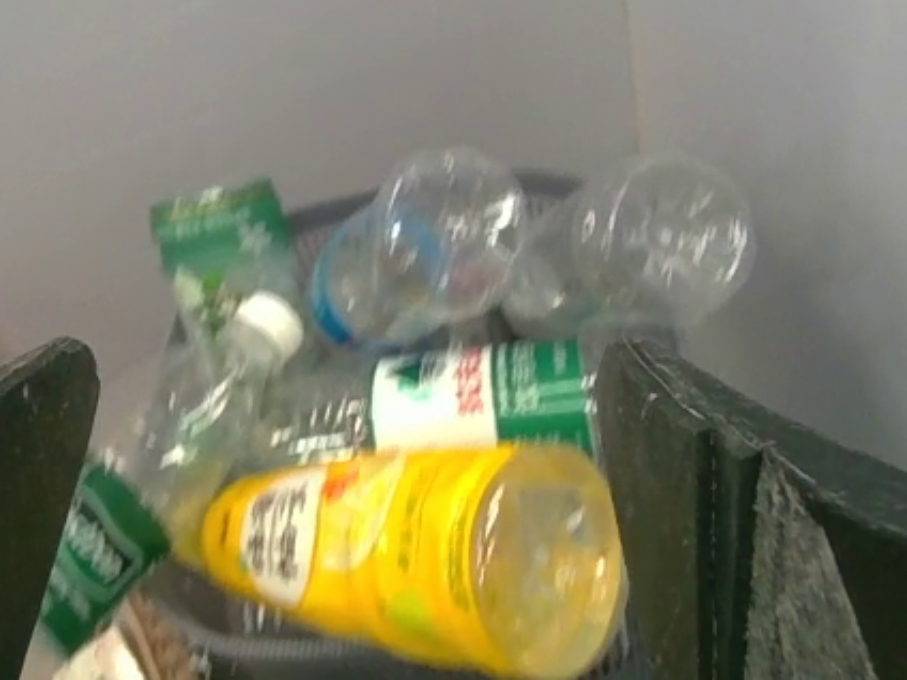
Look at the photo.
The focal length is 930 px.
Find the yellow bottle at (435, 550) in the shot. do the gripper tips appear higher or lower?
higher
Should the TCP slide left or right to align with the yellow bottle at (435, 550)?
right
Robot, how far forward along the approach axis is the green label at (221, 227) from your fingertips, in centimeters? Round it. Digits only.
21
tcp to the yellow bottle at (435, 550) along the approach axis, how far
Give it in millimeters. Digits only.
20
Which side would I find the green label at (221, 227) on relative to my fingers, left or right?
left
